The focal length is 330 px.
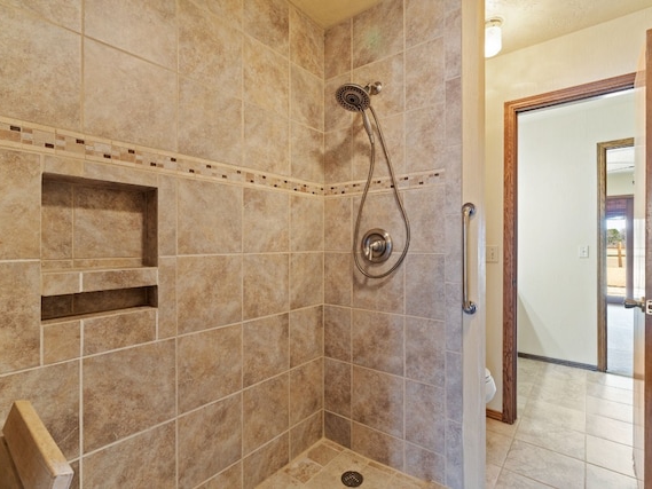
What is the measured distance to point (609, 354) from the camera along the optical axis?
12.2 feet

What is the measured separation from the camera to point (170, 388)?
1.18 metres

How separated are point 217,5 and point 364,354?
173cm

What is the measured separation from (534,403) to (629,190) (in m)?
5.51

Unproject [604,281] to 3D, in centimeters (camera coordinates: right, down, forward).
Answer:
(270, 36, 332)

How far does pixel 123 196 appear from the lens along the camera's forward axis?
113cm

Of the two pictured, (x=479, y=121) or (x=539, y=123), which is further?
(x=539, y=123)

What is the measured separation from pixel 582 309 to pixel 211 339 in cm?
366

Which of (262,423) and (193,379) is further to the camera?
(262,423)

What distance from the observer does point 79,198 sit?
1026 mm

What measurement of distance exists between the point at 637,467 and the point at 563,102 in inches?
80.8

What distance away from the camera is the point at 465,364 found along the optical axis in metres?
1.46

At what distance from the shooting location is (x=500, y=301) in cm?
230

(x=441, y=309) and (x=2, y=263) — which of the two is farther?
(x=441, y=309)

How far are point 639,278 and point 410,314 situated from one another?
1413 mm

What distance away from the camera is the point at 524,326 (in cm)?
368

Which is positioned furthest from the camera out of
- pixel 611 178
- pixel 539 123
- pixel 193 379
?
pixel 611 178

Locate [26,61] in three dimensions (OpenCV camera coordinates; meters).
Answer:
(-0.82, -0.50, 0.87)

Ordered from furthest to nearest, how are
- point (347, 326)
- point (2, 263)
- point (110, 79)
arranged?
point (347, 326) → point (110, 79) → point (2, 263)

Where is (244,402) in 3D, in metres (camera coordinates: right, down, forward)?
(-0.36, 0.70, 1.45)

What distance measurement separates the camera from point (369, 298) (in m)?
1.73

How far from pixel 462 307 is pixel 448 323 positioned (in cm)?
10

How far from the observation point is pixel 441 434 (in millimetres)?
1519
